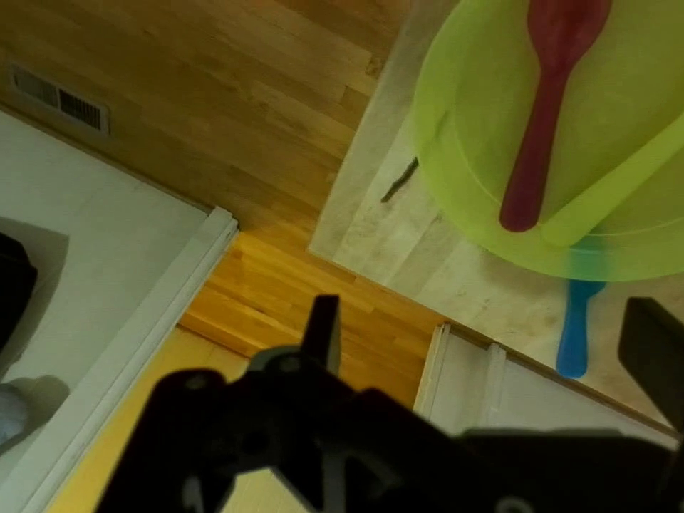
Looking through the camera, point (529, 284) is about 35.5 cm away.
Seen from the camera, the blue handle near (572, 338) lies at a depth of 37.0 cm.
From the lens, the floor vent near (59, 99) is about 172.5 cm away.
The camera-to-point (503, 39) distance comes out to 24.2 cm.
